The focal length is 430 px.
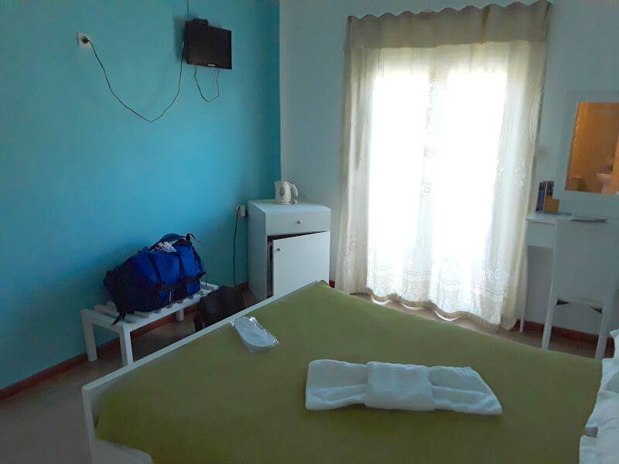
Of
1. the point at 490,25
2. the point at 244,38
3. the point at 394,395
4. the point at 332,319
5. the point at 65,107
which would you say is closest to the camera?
the point at 394,395

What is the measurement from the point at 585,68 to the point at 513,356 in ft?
6.34

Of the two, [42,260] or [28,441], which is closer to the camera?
[28,441]

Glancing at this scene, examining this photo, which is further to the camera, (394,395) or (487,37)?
(487,37)

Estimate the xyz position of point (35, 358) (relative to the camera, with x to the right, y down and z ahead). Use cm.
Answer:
(-144, 66, 227)

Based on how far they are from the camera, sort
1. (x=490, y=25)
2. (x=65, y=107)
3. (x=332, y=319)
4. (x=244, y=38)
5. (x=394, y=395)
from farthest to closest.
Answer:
(x=244, y=38), (x=490, y=25), (x=65, y=107), (x=332, y=319), (x=394, y=395)

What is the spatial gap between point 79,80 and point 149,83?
43 cm

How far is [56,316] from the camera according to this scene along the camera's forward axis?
2.33 meters

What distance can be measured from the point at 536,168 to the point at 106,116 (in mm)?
2619

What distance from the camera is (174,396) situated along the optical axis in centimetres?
133

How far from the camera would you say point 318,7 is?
3.27m

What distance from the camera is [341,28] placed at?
3.21m

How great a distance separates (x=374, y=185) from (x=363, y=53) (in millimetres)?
946

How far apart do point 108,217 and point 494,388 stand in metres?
2.16

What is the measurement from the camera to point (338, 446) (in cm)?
114

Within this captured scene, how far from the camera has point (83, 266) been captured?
2422 mm

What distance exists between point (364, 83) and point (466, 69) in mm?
709

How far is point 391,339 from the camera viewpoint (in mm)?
1706

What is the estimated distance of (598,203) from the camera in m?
2.67

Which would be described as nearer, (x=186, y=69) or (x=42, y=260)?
(x=42, y=260)

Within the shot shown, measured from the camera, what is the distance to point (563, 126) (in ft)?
8.72

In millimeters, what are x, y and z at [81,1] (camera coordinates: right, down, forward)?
(-1168, -1184, 2213)

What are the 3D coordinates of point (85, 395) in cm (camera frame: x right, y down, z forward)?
(-71, 52, 136)
